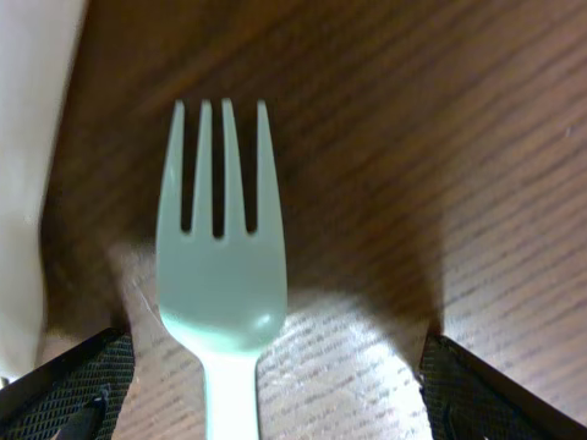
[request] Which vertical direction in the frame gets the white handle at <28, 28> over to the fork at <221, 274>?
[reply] Down
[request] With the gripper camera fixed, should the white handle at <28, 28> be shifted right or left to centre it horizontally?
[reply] Right
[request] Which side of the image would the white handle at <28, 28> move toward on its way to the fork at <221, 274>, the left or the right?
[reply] Right
